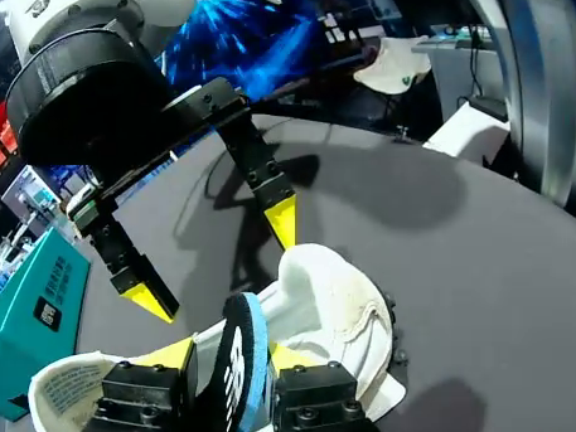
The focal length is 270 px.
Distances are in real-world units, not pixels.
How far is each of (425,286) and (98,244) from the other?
24.5 centimetres

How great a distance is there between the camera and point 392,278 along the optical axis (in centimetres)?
21.2

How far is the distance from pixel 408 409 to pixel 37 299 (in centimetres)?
52.4

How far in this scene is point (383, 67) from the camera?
1670 mm

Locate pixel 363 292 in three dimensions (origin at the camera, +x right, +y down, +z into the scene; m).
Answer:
(0.033, 0.032, 0.109)

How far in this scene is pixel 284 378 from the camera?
74 millimetres

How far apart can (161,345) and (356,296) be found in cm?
25.2

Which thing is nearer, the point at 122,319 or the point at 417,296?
the point at 417,296

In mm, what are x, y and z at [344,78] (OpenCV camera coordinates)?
(820, -1835, 3197)

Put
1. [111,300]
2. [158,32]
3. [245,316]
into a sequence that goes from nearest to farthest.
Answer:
[245,316], [158,32], [111,300]

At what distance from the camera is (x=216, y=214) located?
0.42 metres

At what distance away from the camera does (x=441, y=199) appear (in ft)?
0.81

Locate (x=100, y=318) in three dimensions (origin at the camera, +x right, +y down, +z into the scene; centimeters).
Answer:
(-31.1, 16.8, 34.2)

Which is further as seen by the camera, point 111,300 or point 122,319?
point 111,300

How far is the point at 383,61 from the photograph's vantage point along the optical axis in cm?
167.1

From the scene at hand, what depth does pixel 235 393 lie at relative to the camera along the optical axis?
0.277ft

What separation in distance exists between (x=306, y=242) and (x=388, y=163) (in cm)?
15.5

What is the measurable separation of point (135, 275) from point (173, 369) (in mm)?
89

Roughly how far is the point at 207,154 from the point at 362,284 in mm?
651

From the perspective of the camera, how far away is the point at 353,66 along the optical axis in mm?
3207

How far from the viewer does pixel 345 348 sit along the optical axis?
0.315 feet

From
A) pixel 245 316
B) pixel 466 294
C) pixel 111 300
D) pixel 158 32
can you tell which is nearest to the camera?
pixel 245 316

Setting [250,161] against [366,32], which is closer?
[250,161]
